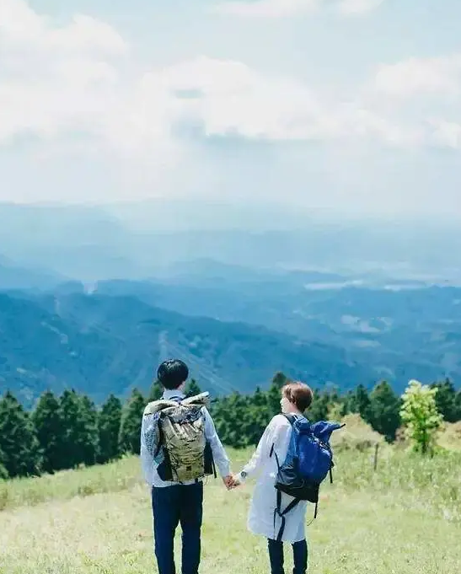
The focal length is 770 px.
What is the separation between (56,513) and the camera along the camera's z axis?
17.1m

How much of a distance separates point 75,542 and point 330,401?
68.9 meters

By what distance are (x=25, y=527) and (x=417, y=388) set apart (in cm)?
3217

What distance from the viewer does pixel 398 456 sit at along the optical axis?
97.7ft

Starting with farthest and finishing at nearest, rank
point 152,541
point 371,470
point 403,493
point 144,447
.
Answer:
point 371,470
point 403,493
point 152,541
point 144,447

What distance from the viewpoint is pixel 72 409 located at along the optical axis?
7467cm

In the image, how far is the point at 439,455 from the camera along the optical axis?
32367 millimetres

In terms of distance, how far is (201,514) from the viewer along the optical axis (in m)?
8.41

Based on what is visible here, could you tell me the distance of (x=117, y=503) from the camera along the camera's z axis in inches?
730

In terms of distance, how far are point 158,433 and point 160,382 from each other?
0.54m

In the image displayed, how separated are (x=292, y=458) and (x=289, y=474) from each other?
0.56 ft

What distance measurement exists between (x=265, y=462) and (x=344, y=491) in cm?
1368

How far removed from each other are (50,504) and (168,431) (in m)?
13.3

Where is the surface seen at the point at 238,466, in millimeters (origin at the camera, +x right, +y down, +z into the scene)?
(279, 6607, 28283)

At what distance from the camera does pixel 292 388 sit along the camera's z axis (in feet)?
26.9

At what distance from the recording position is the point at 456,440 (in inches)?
1848

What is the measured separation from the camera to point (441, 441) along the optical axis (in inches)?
1825

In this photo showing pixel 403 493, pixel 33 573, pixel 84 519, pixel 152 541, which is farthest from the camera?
pixel 403 493

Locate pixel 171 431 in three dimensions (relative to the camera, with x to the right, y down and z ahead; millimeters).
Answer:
(-604, 1486, 7874)

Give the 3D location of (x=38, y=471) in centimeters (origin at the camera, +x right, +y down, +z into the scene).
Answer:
(-1650, 1586, 6586)

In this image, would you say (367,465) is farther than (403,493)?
Yes

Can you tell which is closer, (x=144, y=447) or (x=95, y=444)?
(x=144, y=447)

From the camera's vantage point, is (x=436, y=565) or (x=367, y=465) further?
(x=367, y=465)
